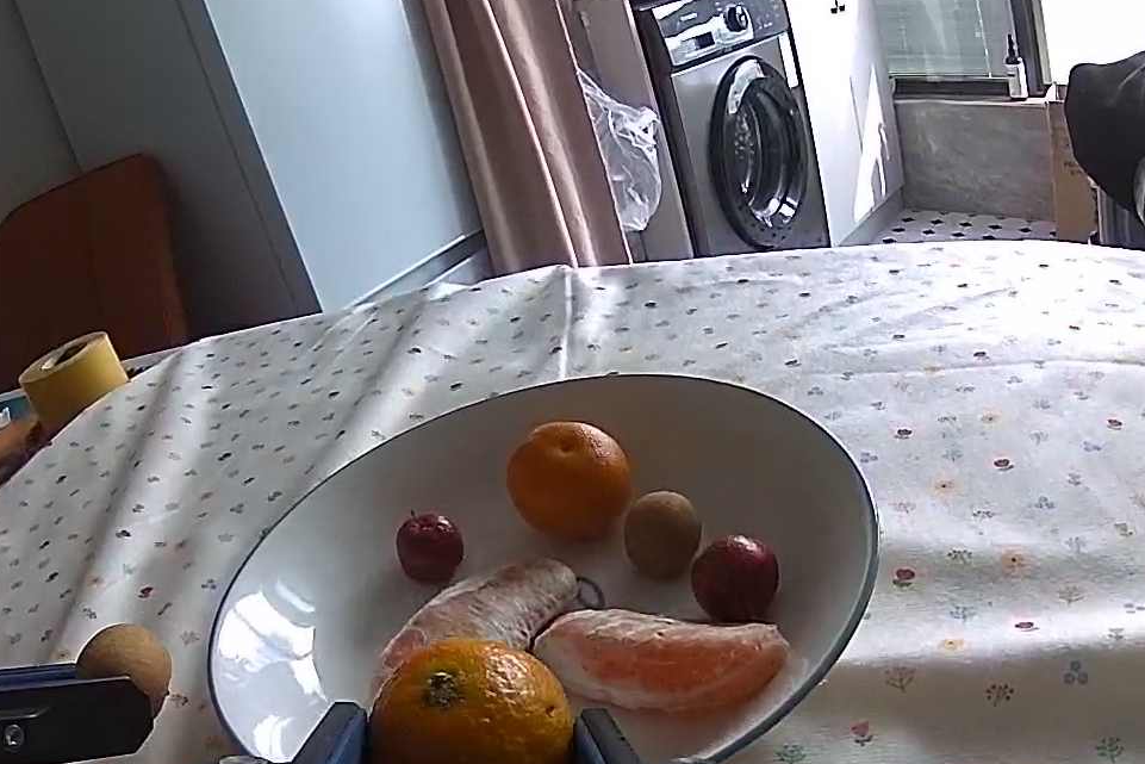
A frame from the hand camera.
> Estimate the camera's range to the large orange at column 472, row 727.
Depth: 126 mm.
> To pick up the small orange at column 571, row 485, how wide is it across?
My estimate is 44 mm.
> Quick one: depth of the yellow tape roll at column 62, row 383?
That's 615 mm.
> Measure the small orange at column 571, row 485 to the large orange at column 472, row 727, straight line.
Around 181 mm.
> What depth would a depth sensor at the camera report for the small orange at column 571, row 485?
Estimated at 299 mm.
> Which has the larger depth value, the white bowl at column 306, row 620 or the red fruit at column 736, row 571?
The farther one is the white bowl.
